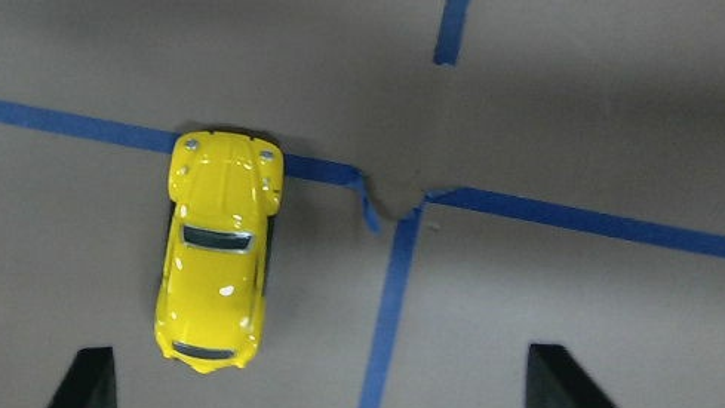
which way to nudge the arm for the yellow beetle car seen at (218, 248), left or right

left

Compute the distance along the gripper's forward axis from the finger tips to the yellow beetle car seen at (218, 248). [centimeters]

Looks like 11.8 cm.

